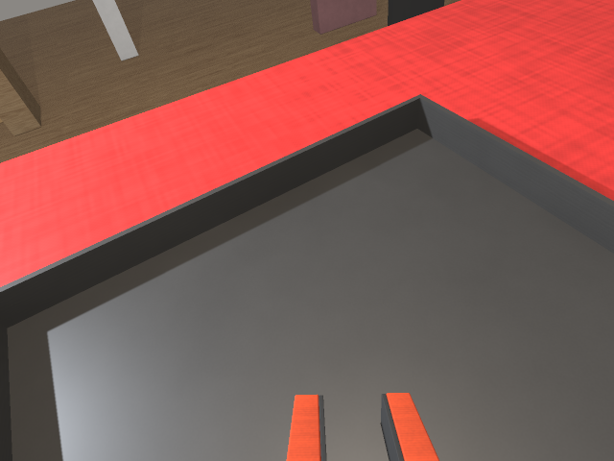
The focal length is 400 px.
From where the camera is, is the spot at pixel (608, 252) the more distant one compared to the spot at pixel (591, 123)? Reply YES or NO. NO
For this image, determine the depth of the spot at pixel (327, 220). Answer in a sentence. The spot at pixel (327, 220) sits about 8.7 in away.
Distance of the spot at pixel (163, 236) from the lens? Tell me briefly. Looks like 8.5 in.
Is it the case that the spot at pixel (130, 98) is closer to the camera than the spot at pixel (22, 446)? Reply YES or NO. NO
